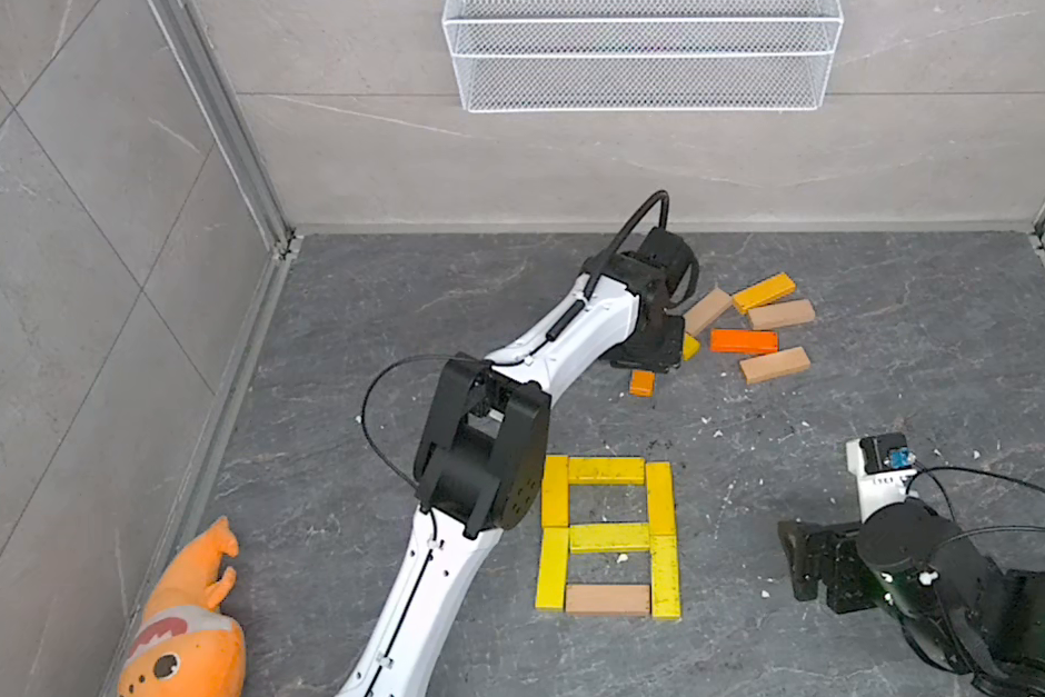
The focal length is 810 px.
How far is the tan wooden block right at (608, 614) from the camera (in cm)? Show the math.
Real size ≈ 8.7 cm
Endpoints: (567, 615), (648, 614)
Apparent size = sqrt((648 - 567)^2 + (615 - 614)^2) = 81 px
Depth = focal length * real size / apparent size = 810 * 8.7 / 81 = 87.0 cm
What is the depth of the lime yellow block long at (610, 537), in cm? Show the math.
Real size ≈ 9.4 cm
Endpoints: (568, 537), (652, 537)
Apparent size = 652 - 568 = 84 px
Depth = focal length * real size / apparent size = 810 * 9.4 / 84 = 90.6 cm
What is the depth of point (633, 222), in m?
0.85
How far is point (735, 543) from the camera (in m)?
0.92
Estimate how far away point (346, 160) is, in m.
1.17
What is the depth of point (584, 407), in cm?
103.5
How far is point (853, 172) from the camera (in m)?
1.19
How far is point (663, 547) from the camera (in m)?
0.91
